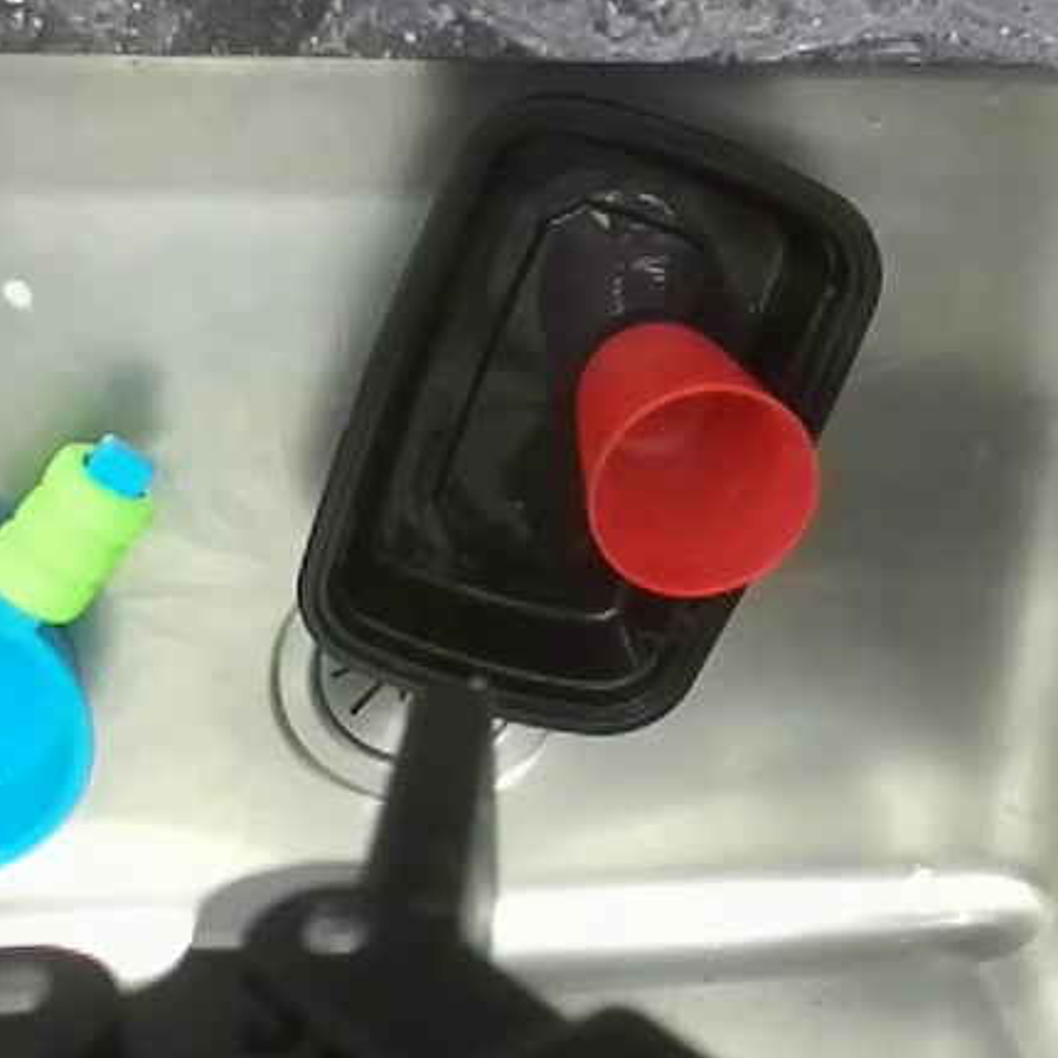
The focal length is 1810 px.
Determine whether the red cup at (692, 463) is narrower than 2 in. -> no
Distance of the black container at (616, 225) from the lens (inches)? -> 24.8 in
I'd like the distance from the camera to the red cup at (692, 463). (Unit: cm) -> 63.4 cm
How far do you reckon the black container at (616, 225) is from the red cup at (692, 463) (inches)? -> 3.4 in
